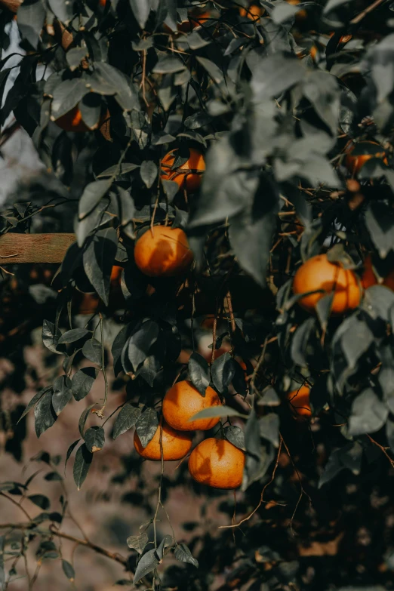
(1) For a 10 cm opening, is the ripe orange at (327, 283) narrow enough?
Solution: yes
